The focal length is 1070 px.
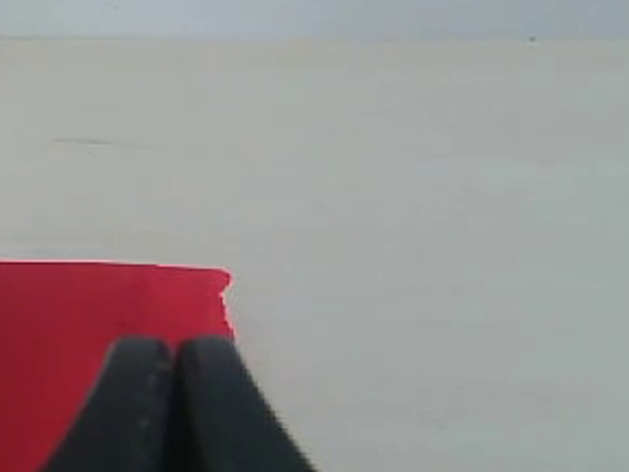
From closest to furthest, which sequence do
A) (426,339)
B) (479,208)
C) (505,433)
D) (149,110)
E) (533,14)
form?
(505,433) → (426,339) → (479,208) → (149,110) → (533,14)

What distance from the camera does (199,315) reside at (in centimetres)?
42.9

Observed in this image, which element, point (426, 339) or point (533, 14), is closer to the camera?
point (426, 339)

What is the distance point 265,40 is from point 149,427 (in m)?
0.621

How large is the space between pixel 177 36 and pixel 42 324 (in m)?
0.322

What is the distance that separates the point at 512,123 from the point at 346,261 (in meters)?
0.175

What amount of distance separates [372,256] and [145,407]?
41.1 centimetres

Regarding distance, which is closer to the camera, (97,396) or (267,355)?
(97,396)

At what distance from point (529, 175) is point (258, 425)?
499 mm

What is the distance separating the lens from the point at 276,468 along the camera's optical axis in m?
0.091

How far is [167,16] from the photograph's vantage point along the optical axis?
0.686 m

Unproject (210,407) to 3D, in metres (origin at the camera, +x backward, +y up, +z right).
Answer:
(-0.100, -0.015, -0.009)

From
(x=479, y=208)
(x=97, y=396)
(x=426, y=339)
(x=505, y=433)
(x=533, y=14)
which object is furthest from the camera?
(x=533, y=14)

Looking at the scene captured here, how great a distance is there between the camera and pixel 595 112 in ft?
2.116

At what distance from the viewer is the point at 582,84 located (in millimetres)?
677

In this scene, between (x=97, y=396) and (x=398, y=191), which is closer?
(x=97, y=396)

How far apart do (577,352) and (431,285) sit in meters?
0.066

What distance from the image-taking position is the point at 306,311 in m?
0.470

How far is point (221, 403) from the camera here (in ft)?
0.331

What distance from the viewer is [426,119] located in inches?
24.63

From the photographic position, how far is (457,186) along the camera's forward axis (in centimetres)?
56.5

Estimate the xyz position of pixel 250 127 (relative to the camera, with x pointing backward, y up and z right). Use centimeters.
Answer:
(-60.0, 6.0, -3.5)

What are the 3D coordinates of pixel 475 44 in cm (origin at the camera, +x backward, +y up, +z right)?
(-71.4, 12.5, 10.4)
